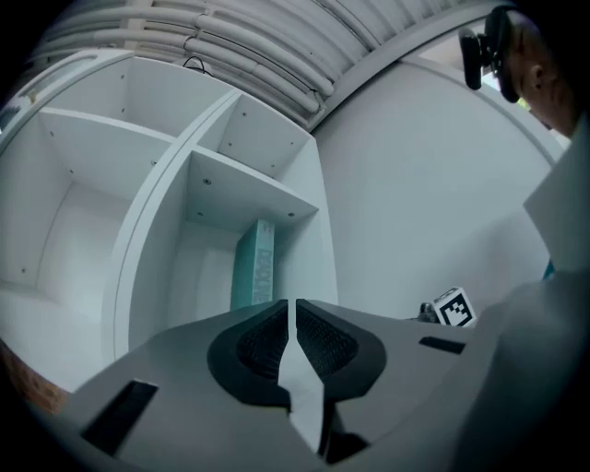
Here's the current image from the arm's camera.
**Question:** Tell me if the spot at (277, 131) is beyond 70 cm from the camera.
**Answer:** No.

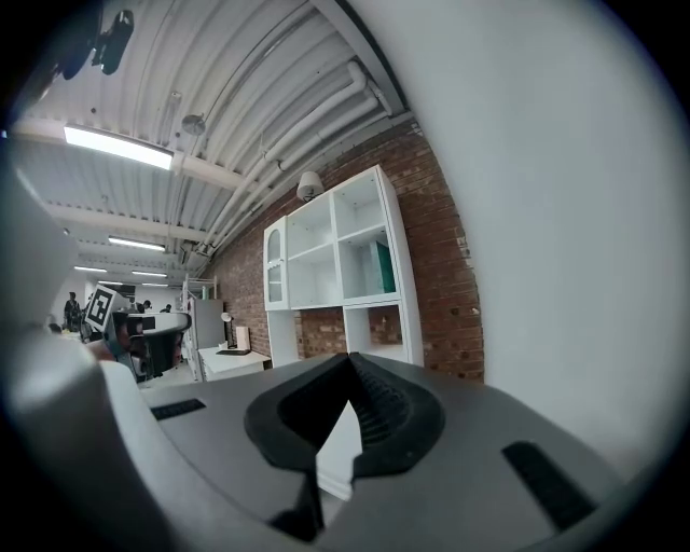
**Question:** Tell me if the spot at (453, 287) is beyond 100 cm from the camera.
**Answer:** No.

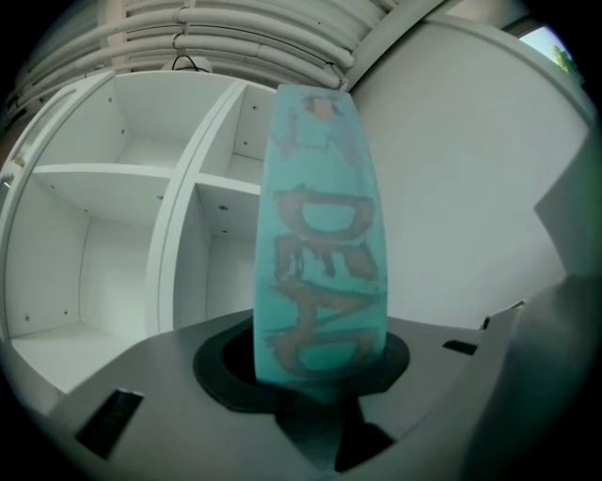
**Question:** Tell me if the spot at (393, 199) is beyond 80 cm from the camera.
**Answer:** No.

